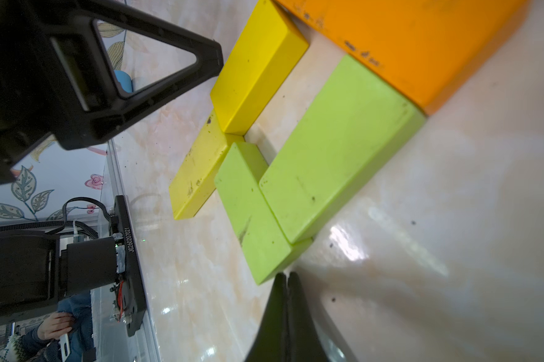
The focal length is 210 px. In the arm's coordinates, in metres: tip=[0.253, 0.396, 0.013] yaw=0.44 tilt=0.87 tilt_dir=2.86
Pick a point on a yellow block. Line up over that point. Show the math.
Yellow block: pixel (270, 46)
Going straight down, the gripper lands at: (296, 286)
Error right in the picture ≈ -0.001 m
Error up in the picture ≈ 0.101 m
Picture right, in the arm's axes = (cos(yaw), sin(yaw)) = (cos(0.44), sin(0.44)) = (0.905, 0.426)
Picture up, in the arm's axes = (-sin(yaw), cos(yaw)) = (-0.426, 0.905)
Move = error right · picture right + error up · picture up = -0.001 · (0.905, 0.426) + 0.101 · (-0.426, 0.905) = (-0.044, 0.091) m
Target = tip + move = (0.253, 0.396) + (-0.044, 0.091) = (0.209, 0.487) m
Distance to move = √((-0.044)² + 0.091²) = 0.101 m
Lined up before the move (within 0.02 m)? 0.101 ≥ 0.02, so no
